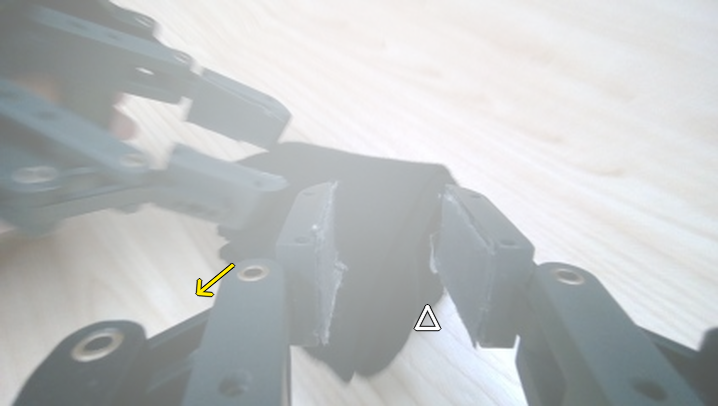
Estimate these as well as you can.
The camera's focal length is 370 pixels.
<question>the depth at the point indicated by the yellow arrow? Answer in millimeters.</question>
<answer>163 mm</answer>
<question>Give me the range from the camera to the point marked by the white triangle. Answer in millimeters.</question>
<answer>150 mm</answer>
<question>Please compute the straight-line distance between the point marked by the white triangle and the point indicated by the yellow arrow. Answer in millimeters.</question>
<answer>100 mm</answer>
